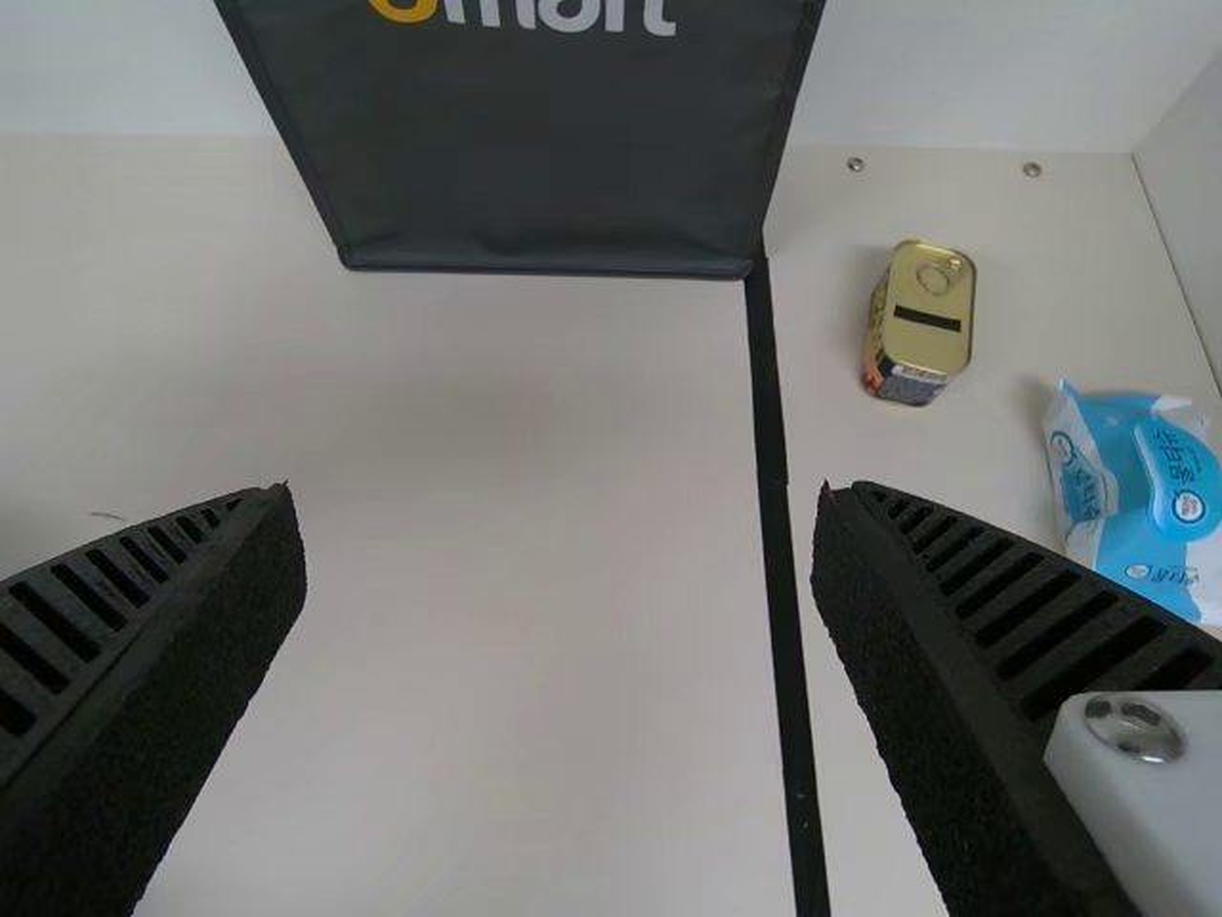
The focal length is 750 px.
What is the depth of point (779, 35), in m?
0.37
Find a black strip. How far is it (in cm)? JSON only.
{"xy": [808, 864], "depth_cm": 38.5}
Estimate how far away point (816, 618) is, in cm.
43.8
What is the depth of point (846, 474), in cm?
47.8
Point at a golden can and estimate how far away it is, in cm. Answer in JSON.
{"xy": [923, 304], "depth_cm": 47.5}
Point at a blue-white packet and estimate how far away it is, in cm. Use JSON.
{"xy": [1131, 459], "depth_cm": 42.3}
